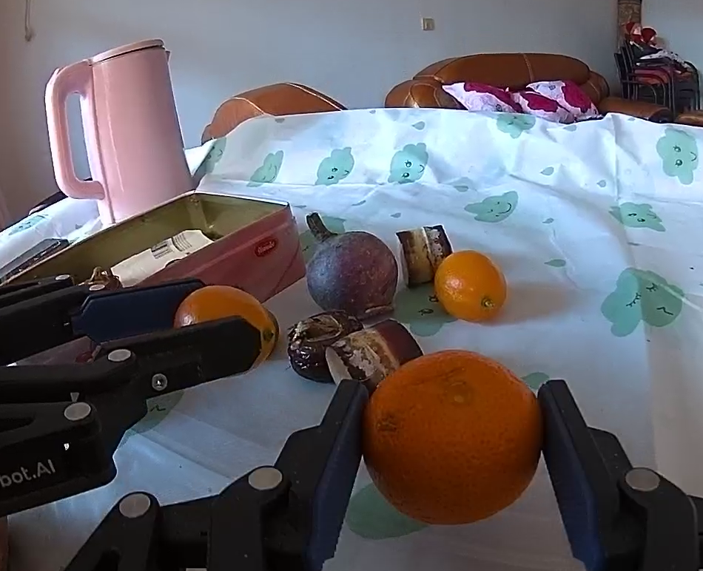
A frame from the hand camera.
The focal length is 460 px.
the spot at x=331, y=239 vs the pink kettle nearer camera:
spot at x=331, y=239
camera-to-larger orange distance (cm):
9.3
camera-to-spot at x=192, y=189 distance (cm):
58.0
